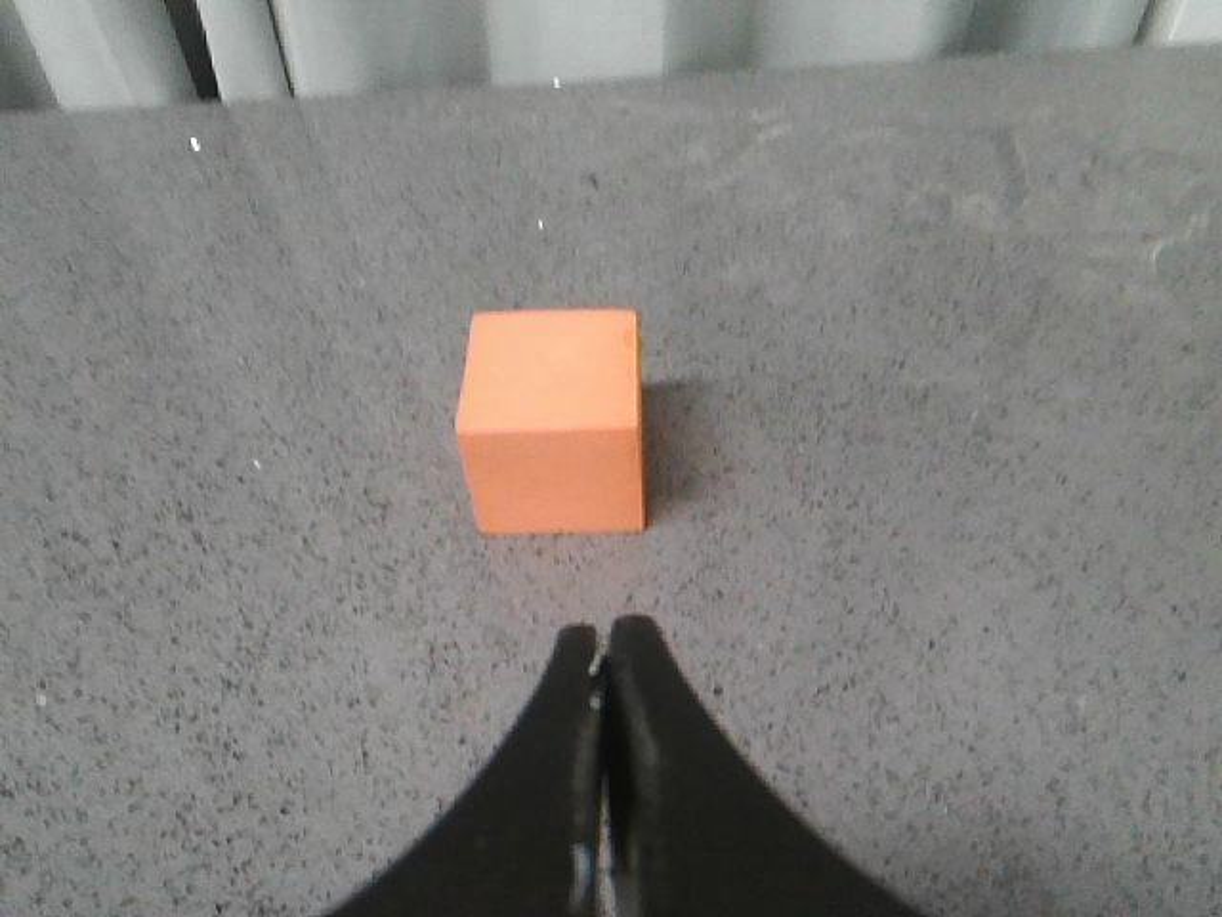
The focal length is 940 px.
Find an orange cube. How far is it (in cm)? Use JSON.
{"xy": [548, 402], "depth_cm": 31.2}
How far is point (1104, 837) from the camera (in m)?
0.271
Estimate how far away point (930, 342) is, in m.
0.408
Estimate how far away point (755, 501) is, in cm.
35.6
